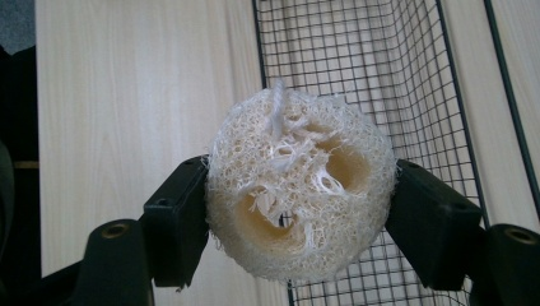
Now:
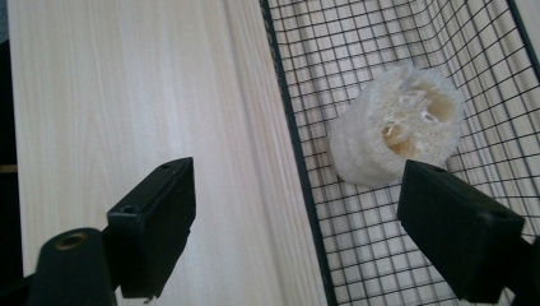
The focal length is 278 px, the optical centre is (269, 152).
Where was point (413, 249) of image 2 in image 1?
[367, 272]
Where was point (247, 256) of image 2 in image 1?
[231, 267]
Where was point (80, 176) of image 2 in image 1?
[94, 186]
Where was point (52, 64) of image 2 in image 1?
[74, 84]
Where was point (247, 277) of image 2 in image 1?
[230, 284]
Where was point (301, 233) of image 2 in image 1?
hidden
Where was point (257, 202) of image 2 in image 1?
hidden
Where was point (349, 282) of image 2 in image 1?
[313, 295]
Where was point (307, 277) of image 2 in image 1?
[279, 288]
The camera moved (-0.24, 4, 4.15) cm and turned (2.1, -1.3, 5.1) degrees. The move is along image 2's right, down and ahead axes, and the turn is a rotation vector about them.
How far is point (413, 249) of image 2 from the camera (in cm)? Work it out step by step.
Same point in image 1: (367, 272)
Lens distortion: small
Corrected for the turn = (367, 272) rotated by (-2.1, 1.3, -5.1) degrees = (387, 276)
Parallax in y = 276 - 249 = 27 px
Pixels from centre = 276 - 152 = 124 px
Depth = (focal length · move down - pixels from centre · move ahead) / parallax = (278 · 4 - 124 · 4.15) / 27 = (1112 - 514.6) / 27 = 597.4 / 27 = 22.1 cm
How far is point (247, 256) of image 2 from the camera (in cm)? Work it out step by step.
Same point in image 1: (231, 267)
Lens distortion: small
Corrected for the turn = (231, 267) rotated by (-2.1, 1.3, -5.1) degrees = (248, 282)
Parallax in y = 282 - 256 = 26 px
Pixels from centre = 282 - 152 = 130 px
Depth = (focal length · move down - pixels from centre · move ahead) / parallax = (278 · 4 - 130 · 4.15) / 26 = (1112 - 539.5) / 26 = 572.5 / 26 = 22.0 cm
